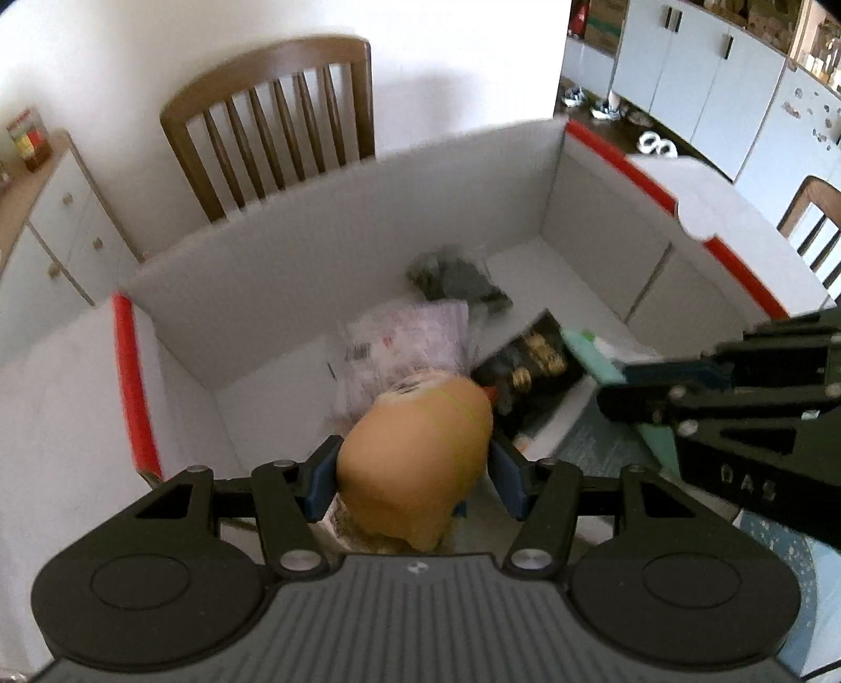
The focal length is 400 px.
1. Does the tan plush toy stretch wider than 0.02 metres?
yep
2. What's the z-distance of the tan plush toy from the camera?
Around 0.116 metres.
3. What is the maximum extent of the tan plush toy?
close to 0.067 metres
